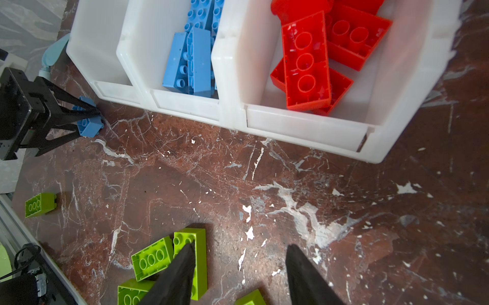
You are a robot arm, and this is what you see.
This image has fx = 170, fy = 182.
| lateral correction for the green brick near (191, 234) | left |
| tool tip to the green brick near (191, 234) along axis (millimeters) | 73 |
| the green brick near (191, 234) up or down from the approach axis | down |
